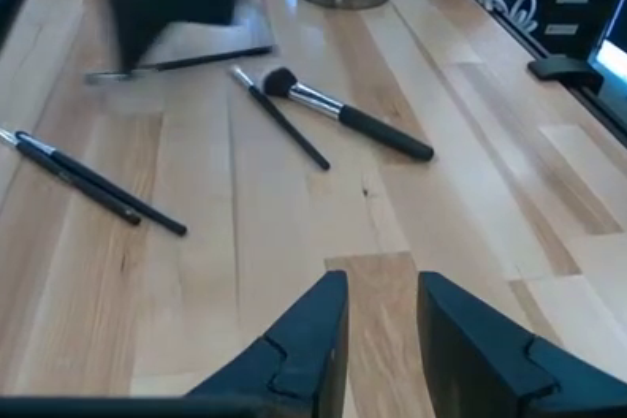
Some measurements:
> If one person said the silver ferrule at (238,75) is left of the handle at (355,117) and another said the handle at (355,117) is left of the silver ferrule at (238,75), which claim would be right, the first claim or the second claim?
The first claim
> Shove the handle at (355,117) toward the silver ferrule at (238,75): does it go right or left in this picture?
Left
